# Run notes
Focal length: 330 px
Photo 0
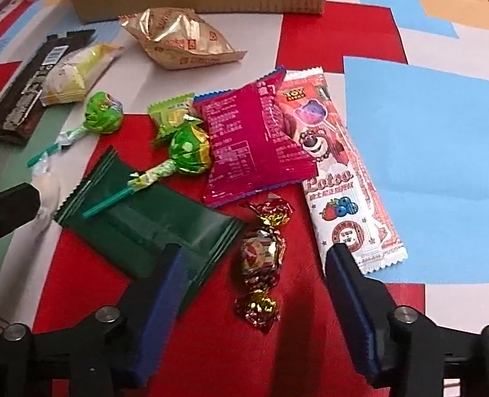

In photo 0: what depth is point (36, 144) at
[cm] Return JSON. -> {"value_cm": 20.2}
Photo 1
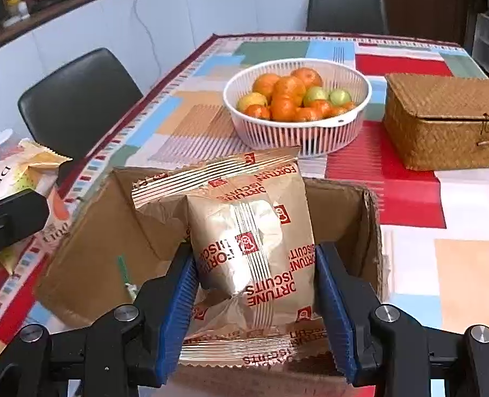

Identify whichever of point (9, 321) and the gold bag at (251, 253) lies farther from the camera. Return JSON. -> {"value": "point (9, 321)"}
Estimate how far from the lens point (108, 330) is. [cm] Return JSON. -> {"value_cm": 7.5}
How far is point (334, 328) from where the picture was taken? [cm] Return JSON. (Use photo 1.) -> {"value_cm": 8.9}
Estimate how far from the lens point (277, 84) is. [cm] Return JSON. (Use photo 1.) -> {"value_cm": 58.0}
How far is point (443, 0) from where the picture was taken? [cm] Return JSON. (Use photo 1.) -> {"value_cm": 169.9}
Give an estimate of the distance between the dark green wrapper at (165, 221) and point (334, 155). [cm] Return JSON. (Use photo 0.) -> {"value_cm": 9.0}
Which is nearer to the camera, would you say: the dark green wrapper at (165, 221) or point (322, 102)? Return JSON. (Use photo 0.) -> {"value": "dark green wrapper at (165, 221)"}
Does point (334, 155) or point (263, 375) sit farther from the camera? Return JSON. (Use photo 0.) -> {"value": "point (334, 155)"}
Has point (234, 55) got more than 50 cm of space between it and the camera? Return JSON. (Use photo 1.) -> {"value": true}
